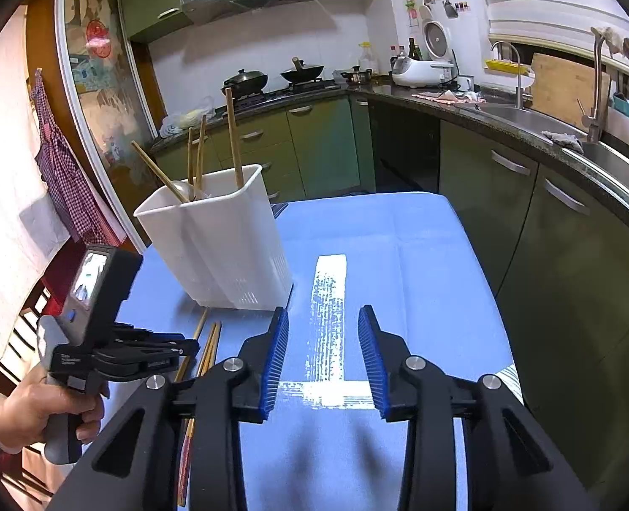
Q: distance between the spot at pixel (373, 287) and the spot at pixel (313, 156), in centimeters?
148cm

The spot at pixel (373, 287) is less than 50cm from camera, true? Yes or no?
yes

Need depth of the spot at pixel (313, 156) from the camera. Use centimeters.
161cm

